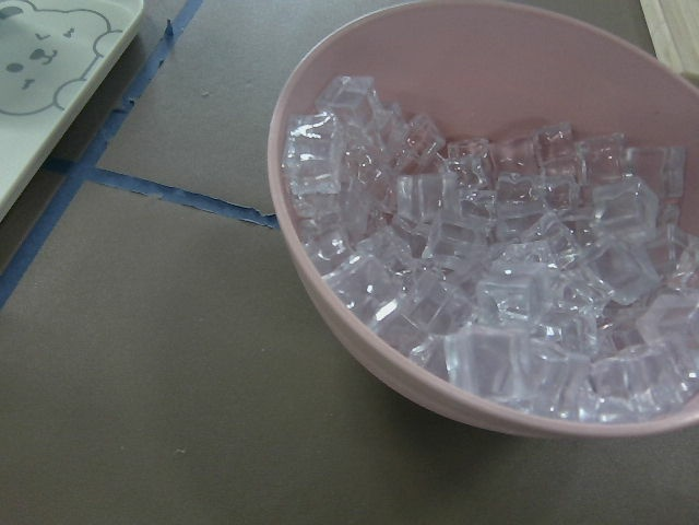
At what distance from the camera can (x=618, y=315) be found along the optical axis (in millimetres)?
210

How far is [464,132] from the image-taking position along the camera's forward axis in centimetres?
27.5

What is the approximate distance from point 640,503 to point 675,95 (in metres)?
0.19

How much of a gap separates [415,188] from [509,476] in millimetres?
137

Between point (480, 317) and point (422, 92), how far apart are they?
0.408ft

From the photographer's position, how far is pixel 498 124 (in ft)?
0.90

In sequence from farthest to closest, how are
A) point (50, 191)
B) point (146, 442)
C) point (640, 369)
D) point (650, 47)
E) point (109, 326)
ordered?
point (650, 47) → point (50, 191) → point (109, 326) → point (146, 442) → point (640, 369)

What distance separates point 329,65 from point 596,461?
217 mm

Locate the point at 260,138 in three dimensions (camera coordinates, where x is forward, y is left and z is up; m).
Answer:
(0.310, 0.055, 0.077)

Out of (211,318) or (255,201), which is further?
(255,201)

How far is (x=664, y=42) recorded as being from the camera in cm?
40.0

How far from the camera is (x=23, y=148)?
0.28 metres

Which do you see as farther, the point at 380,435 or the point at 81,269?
the point at 81,269

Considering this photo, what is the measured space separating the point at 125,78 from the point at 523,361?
0.964ft

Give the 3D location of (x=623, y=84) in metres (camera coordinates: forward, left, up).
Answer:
(0.247, -0.133, 0.088)

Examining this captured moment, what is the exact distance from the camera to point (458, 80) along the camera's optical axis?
0.26 m

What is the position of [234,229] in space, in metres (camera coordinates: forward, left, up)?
(0.275, 0.063, 0.020)

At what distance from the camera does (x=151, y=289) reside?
0.828 ft

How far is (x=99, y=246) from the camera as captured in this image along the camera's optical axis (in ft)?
0.85

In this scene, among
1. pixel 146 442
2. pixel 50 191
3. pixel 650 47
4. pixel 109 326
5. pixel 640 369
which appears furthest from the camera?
pixel 650 47

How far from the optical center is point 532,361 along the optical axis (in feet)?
0.54

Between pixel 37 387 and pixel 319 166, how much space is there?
0.16 m

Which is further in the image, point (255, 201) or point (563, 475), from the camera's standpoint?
point (255, 201)
